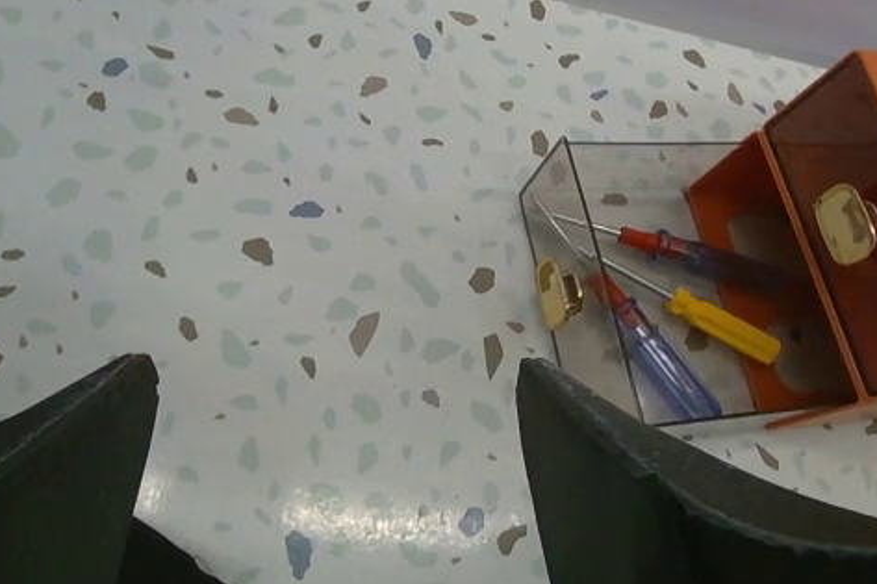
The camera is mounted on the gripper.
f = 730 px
Operator: What's the spacing between the jaw tips and the red-and-blue screwdriver at column 720, row 266?
Robot: 380 mm
Operator: Could you tell me how far to the left or right the yellow-handled screwdriver at column 720, row 323 is from the fingers?
Robot: 213 mm to the right
Operator: If the gripper moves 70 mm in the direction it points, is it still short of the yellow-handled screwdriver at column 720, row 323, or not? (yes/no)
Robot: yes
